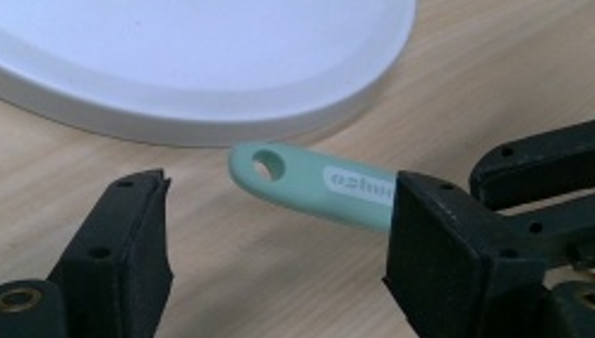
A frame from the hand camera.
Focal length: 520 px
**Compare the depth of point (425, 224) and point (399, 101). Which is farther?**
point (399, 101)

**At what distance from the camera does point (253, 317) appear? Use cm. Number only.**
13.3

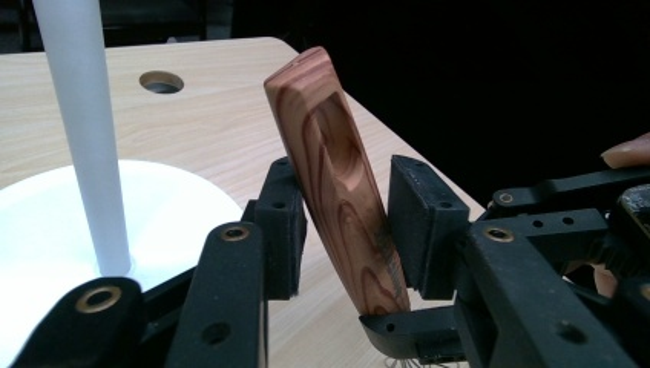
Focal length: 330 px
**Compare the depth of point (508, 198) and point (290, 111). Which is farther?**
point (508, 198)

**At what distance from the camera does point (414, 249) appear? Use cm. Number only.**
8.9

